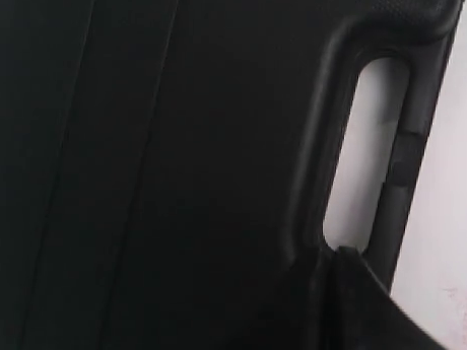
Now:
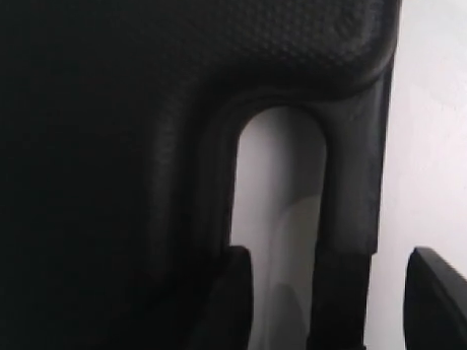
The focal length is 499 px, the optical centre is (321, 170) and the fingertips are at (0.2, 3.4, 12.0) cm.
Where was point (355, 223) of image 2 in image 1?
[419, 116]
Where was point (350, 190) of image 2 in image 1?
[417, 97]
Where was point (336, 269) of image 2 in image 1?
[403, 140]
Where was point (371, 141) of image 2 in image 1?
[435, 72]
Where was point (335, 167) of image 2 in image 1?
[411, 84]
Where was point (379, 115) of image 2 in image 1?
[442, 58]
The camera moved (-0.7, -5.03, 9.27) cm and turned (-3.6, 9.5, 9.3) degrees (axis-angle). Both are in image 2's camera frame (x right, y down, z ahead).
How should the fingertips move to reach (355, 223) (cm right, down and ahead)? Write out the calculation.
Match in image 1: (419, 116)
Lens distortion: small
Corrected for the turn = (419, 116) rotated by (3.6, -9.5, -9.3) degrees = (323, 77)
Disparity in y = 77 - 223 = -146 px
Pixels from centre = 77 - 170 = -93 px
Depth = (focal length * move down - pixels from centre * move ahead) / disparity = (499 * (-5.03) - (-93) * 9.27) / (-146) = (-2509.97 - (-862.11)) / (-146) = -1647.86 / (-146) = 11.3 cm
Right of the camera = (x - centre x) * depth / focal length = (355 - 321) * 11.3 / 499 = 0.8 cm
Down from the camera = (y - centre y) * depth / focal length = (223 - 170) * 11.3 / 499 = 1.2 cm
From the fingertips = (right, down, depth) - fingertips = (0.8, 1.2, 11.3) - (0.2, 3.4, 12.0) = (0.6, -2.2, -0.7) cm
Would the fingertips close on that exact spot? no
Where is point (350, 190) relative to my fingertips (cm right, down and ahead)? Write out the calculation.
Match in image 1: (417, 97)
Lens distortion: small
Corrected for the turn = (417, 97) rotated by (3.6, -9.5, -9.3) degrees = (319, 58)
Disparity in y = 58 - 190 = -132 px
Pixels from centre = 58 - 170 = -112 px
Depth = (focal length * move down - pixels from centre * move ahead) / disparity = (499 * (-5.03) - (-112) * 9.27) / (-132) = (-2509.97 - (-1038.24)) / (-132) = -1471.73 / (-132) = 11.1 cm
Right of the camera = (x - centre x) * depth / focal length = (350 - 321) * 11.1 / 499 = 0.6 cm
Down from the camera = (y - centre y) * depth / focal length = (190 - 170) * 11.1 / 499 = 0.4 cm
From the fingertips = (right, down, depth) - fingertips = (0.6, 0.4, 11.1) - (0.2, 3.4, 12.0) = (0.4, -3.0, -0.9) cm
Would the fingertips close on that exact spot? no
